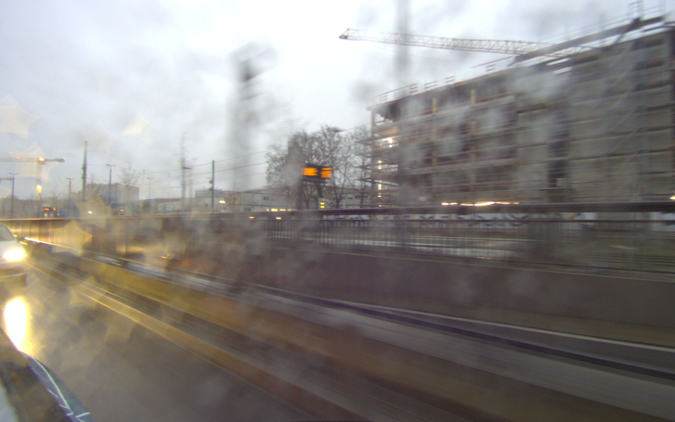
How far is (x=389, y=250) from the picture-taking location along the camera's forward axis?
11.2 m

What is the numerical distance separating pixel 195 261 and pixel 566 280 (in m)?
15.0

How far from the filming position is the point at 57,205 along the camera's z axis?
4824cm

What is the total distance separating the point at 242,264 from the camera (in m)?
13.9

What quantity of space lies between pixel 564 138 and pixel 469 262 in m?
36.8

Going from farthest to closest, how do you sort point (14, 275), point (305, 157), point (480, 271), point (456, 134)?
point (305, 157), point (456, 134), point (14, 275), point (480, 271)

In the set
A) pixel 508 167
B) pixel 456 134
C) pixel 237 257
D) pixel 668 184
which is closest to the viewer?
pixel 237 257

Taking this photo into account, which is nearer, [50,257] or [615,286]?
[615,286]

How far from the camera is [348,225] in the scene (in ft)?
35.0

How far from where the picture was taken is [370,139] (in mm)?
54428

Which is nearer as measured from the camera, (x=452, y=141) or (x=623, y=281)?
(x=623, y=281)

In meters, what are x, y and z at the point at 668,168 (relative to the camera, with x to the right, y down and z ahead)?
(30.07, -3.54, 31.39)

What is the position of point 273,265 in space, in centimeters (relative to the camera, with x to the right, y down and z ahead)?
(-212, 195, 1269)

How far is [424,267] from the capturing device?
8740 mm

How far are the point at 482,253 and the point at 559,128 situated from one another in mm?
39133

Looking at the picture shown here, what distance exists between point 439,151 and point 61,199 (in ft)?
162

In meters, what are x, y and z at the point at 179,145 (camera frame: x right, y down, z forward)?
(-9.08, -3.72, 20.77)

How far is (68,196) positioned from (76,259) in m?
40.4

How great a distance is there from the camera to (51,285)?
8029 mm

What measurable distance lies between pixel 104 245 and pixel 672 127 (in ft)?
148

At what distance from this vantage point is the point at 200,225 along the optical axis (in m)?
16.9

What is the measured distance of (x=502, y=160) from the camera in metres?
42.8

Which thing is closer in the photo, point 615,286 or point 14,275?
point 615,286
